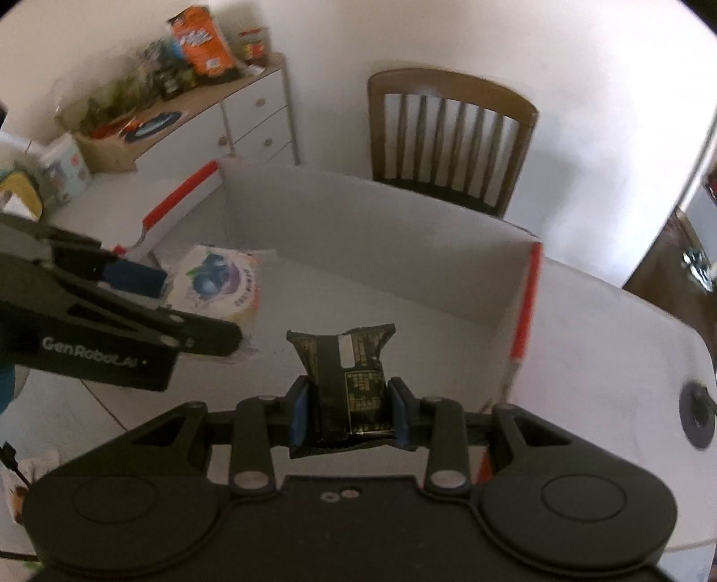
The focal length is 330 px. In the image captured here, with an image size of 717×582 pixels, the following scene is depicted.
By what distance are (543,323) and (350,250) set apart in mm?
191

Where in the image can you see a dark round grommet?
(697, 417)

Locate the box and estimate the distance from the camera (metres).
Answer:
(368, 224), 0.249 metres

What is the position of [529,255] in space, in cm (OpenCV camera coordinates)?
(11.6, -3.3, 19.4)

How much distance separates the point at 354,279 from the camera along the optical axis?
1.012 ft

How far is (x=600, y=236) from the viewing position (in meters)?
0.864

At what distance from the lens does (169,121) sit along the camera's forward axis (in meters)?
0.562

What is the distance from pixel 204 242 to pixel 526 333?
278 mm

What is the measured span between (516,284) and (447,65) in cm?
78.0

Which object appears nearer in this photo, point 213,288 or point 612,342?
point 213,288

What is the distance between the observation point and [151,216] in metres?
0.223

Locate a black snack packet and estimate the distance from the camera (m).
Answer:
[347,376], 0.134 m

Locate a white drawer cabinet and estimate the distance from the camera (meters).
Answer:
(256, 112), 0.789 meters

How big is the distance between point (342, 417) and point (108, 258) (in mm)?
158

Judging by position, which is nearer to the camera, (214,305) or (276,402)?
(276,402)

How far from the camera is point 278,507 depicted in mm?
49

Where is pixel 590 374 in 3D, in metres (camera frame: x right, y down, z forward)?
(0.218, 0.062, 0.243)

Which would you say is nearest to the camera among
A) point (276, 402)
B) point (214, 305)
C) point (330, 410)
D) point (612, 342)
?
point (276, 402)

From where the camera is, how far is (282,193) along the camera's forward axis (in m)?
0.263

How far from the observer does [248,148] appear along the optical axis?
82.6 cm

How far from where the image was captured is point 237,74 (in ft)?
2.317
